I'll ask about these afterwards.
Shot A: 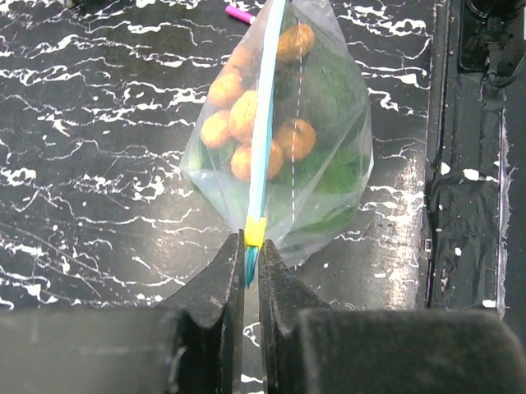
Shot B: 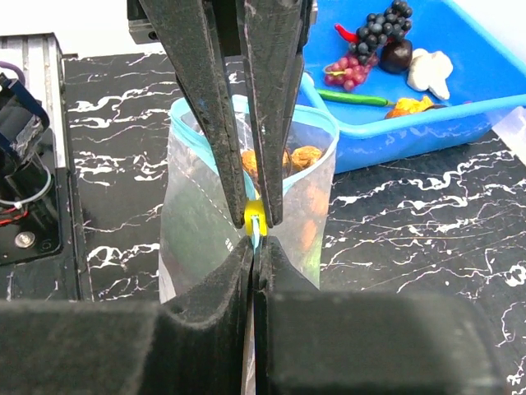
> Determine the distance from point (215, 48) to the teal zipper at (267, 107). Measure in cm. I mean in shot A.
Around 39.0 centimeters, point to point.
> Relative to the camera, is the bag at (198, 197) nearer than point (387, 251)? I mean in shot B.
Yes
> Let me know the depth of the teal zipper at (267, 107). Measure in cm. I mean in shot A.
It's about 14.8 centimeters away.
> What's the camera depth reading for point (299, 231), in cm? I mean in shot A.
Looks like 17.7 centimeters.
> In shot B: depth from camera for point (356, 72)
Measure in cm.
It's 61.4 centimeters away.
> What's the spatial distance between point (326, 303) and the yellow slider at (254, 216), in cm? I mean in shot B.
About 9.7 centimeters apart.
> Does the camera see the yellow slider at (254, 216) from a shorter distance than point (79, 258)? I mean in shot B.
Yes
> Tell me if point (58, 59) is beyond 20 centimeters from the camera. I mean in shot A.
Yes
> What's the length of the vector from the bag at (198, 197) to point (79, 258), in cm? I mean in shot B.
roughly 28.6 centimeters
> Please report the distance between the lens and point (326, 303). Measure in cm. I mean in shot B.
Depth: 3.4 centimeters.
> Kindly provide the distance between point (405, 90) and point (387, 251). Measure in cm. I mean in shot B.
35.5 centimeters or so.
